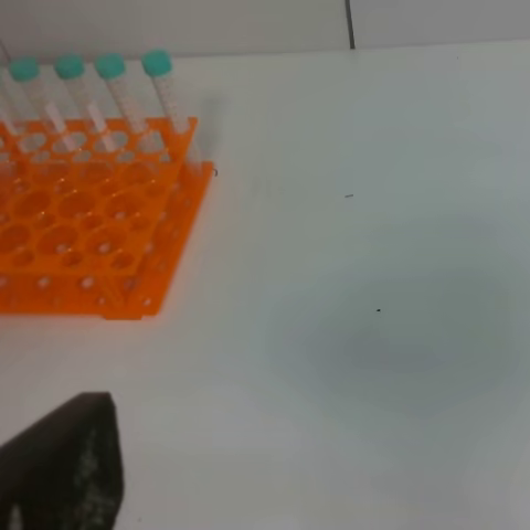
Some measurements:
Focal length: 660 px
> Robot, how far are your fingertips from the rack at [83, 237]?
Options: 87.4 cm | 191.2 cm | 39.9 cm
39.9 cm
